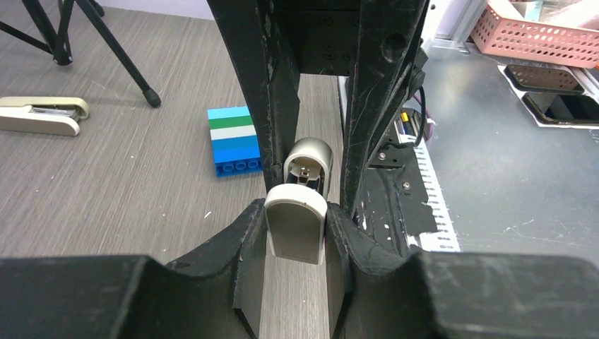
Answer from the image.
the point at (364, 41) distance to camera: 4.2 in
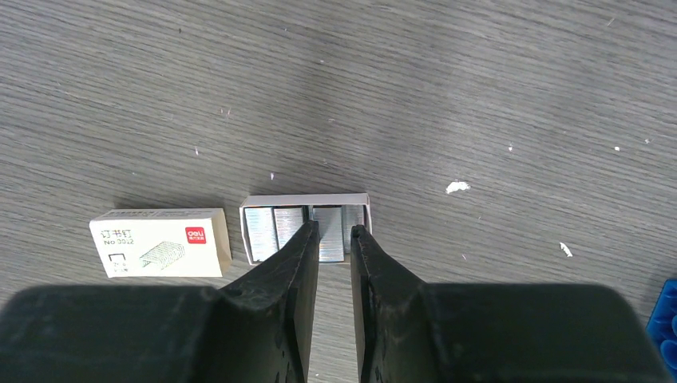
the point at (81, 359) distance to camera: 1.2 in
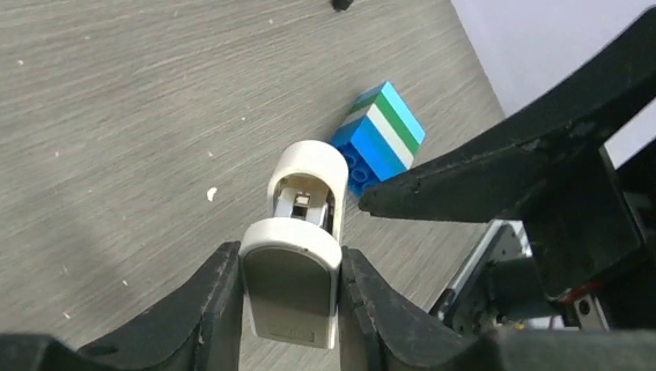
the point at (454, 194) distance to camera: 8.0 in
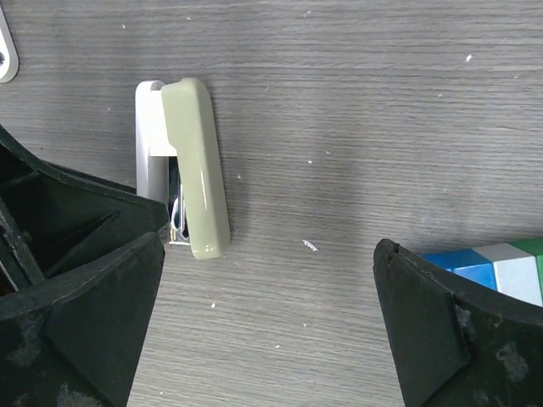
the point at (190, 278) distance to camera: 9.6 in
